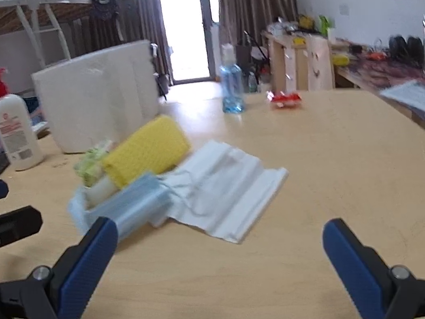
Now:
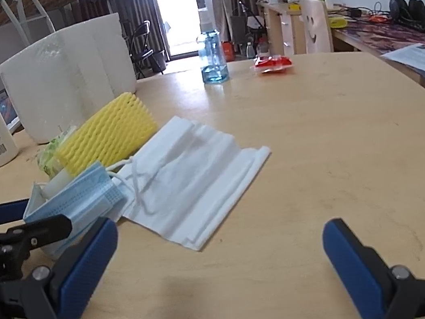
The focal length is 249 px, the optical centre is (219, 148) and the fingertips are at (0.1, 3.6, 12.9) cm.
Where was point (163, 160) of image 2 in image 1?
[206, 173]
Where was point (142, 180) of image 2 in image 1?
[186, 189]
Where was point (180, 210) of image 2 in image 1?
[221, 212]
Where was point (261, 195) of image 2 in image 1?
[284, 204]
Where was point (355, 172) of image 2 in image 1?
[358, 191]
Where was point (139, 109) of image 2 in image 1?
[177, 130]
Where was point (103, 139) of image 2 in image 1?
[148, 153]
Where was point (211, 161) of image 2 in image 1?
[243, 177]
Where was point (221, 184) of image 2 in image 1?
[252, 195]
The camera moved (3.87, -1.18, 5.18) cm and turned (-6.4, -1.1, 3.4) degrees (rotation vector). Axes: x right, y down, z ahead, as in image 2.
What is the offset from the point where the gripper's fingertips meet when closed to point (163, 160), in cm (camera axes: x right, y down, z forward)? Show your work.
In image 1: (206, 173)
Lens distortion: small
Without the rotation = (206, 173) rotated by (6.4, 1.1, -3.4) degrees = (212, 146)
Shift in x = 212 - 163 = 49 px
Pixels from centre = 212 - 219 = -7 px
Depth = (focal length × move right - pixels from centre × move ahead) / shift = (249 × 3.87 - (-7) × 5.18) / 49 = (963.63 - (-36.26)) / 49 = 999.89 / 49 = 20.4 cm
Right of the camera = (x - centre x) × depth / focal length = (163 - 219) × 20.4 / 249 = -4.6 cm
Down from the camera = (y - centre y) × depth / focal length = (160 - 148) × 20.4 / 249 = 1.0 cm
Offset = (right, down, depth) - fingertips = (-4.6, 1.0, 20.4) - (0.1, 3.6, 12.9) = (-4.7, -2.6, 7.5) cm
Between the fingers? no
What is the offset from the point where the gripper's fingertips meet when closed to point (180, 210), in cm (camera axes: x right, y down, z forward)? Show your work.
In image 1: (221, 212)
Lens distortion: small
Without the rotation = (221, 212) rotated by (6.4, 1.1, -3.4) degrees = (229, 183)
Shift in x = 229 - 180 = 49 px
Pixels from centre = 229 - 219 = 10 px
Depth = (focal length × move right - pixels from centre × move ahead) / shift = (249 × 3.87 - 10 × 5.18) / 49 = (963.63 - 51.8) / 49 = 911.83 / 49 = 18.6 cm
Right of the camera ≈ -3.1 cm
Down from the camera ≈ 4.8 cm
Offset = (right, down, depth) - fingertips = (-3.1, 4.8, 18.6) - (0.1, 3.6, 12.9) = (-3.2, 1.2, 5.7) cm
Between the fingers? no
